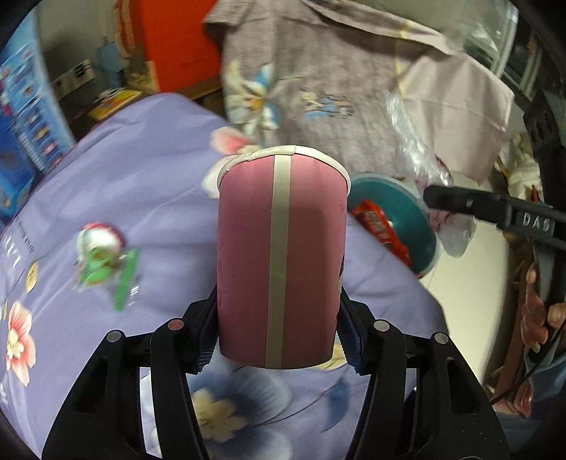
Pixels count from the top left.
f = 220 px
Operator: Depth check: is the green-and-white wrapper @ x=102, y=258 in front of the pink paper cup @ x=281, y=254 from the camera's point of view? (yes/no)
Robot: no
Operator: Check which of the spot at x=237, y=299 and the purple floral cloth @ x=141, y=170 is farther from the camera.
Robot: the purple floral cloth @ x=141, y=170
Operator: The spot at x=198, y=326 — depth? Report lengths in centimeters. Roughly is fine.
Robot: ~8 cm
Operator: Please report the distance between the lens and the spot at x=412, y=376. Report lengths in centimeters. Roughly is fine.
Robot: ~17 cm
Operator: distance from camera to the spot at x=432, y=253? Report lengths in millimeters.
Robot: ~327 mm
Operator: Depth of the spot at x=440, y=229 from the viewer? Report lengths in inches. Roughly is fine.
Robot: ~5 in
